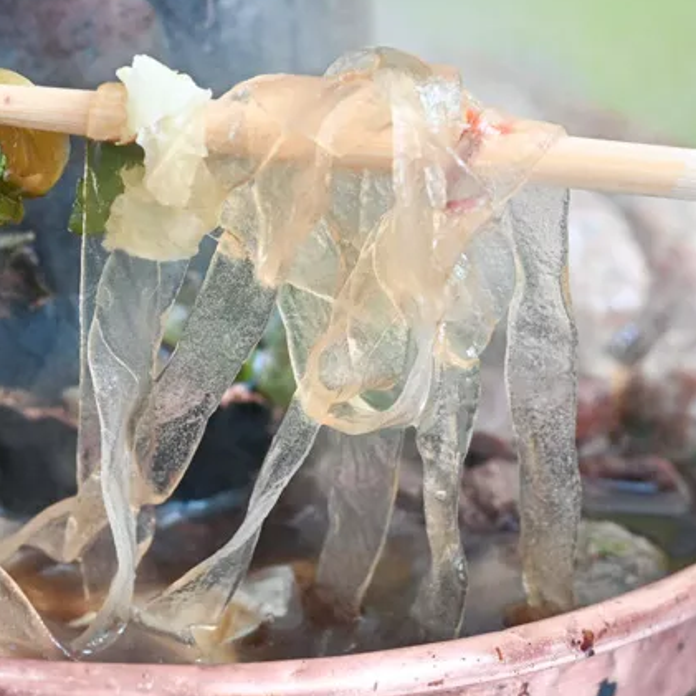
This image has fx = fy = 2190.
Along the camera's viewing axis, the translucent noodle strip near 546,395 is 32 cm out.
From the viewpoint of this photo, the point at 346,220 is 31 cm away.
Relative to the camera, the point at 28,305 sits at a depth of 36 cm.
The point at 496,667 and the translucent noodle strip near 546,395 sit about 5 cm from each other.
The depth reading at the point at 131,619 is 32 cm.
